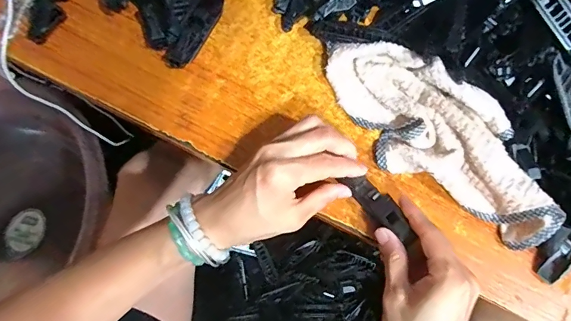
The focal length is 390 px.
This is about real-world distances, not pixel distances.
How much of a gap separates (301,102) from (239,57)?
0.071 m

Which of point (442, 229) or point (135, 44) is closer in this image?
point (442, 229)

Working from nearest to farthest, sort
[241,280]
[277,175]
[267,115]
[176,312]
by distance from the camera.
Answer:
[277,175]
[267,115]
[176,312]
[241,280]

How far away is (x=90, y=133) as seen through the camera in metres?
0.504

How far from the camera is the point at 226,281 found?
622 mm

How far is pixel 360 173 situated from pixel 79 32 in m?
0.285

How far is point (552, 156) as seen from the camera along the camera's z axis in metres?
0.308

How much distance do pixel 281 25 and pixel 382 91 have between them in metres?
0.114

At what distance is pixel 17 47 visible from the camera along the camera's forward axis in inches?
14.79

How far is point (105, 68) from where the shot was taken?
0.369 meters

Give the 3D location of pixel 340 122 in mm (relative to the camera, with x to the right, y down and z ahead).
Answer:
(50, -34, 348)

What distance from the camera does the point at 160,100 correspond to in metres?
0.356

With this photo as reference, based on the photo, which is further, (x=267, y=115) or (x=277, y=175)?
(x=267, y=115)

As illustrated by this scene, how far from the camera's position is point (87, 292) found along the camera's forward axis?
0.304 meters

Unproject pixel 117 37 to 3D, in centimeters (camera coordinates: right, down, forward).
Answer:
(-14.9, -11.1, 37.6)

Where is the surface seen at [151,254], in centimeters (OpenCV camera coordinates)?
(-9.8, 6.9, 30.5)

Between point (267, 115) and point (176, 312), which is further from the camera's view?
point (176, 312)

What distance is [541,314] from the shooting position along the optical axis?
29.8 centimetres

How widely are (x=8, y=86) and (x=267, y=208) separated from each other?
0.503m

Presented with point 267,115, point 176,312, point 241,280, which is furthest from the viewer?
point 241,280

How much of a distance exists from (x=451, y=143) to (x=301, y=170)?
0.134 metres

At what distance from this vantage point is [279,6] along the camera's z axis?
365mm

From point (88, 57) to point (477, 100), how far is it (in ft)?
1.115
